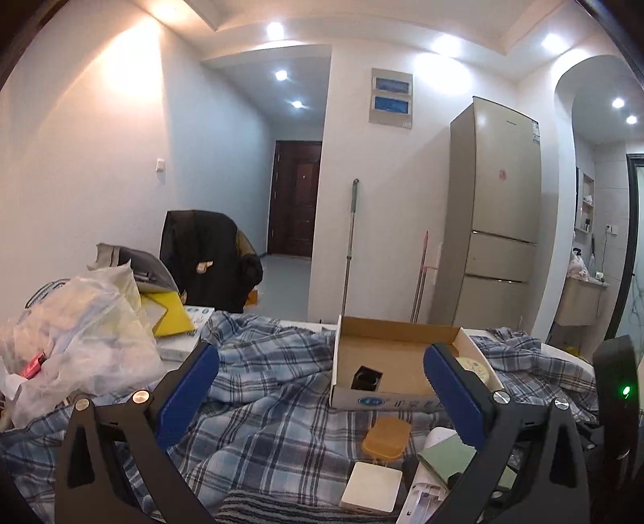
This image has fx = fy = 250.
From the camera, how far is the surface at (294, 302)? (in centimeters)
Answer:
about 249 centimeters
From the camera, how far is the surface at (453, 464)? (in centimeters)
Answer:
about 14 centimeters
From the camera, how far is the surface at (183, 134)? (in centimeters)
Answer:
about 170 centimeters
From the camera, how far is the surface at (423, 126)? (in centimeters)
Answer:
about 147 centimeters
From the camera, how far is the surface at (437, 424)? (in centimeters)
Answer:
about 23 centimeters
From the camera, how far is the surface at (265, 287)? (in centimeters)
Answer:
about 281 centimeters
